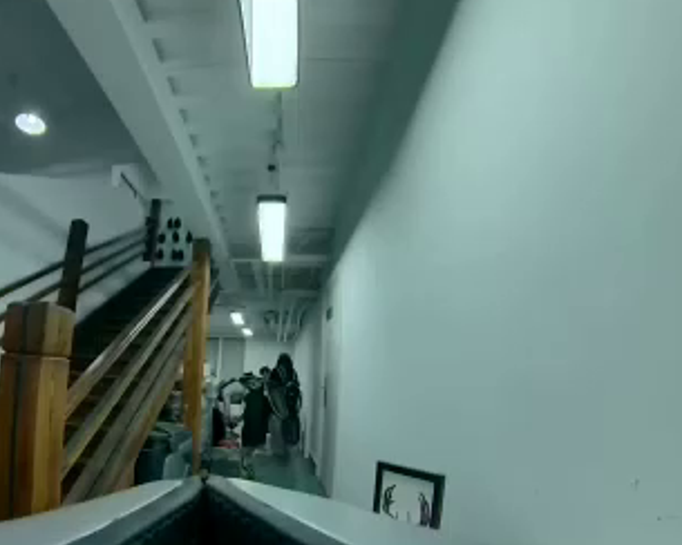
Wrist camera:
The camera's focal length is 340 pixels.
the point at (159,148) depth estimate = 5.5 feet
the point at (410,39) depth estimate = 4.5 feet
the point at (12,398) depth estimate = 1.9 feet
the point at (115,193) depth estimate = 12.1 feet
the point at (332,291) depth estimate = 11.0 feet
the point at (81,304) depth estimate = 8.9 feet
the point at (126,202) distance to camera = 13.2 feet
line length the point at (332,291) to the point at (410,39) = 7.7 feet
